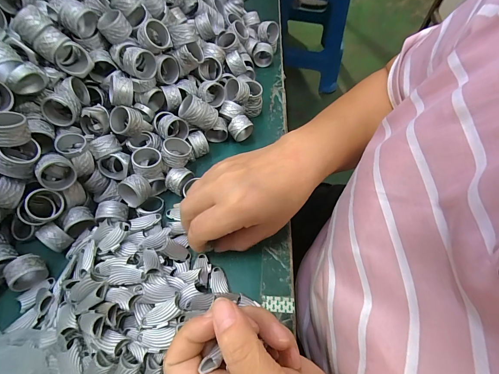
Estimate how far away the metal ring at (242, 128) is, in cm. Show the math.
Edge pixels: (231, 135), (251, 121)
True size ≈ 2.9 cm
Size in the image = √((251 − 231)² + (135 − 121)²) = 24 px
Focal length ≈ 280 px
Depth = focal length × true size / size in the image = 280 × 2.9 / 24 = 33.8 cm
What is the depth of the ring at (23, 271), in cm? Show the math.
Edge pixels: (6, 282), (44, 261)
True size ≈ 3.8 cm
Size in the image = √((44 − 6)² + (282 − 261)²) = 43 px
Depth = focal length × true size / size in the image = 280 × 3.8 / 43 = 24.7 cm
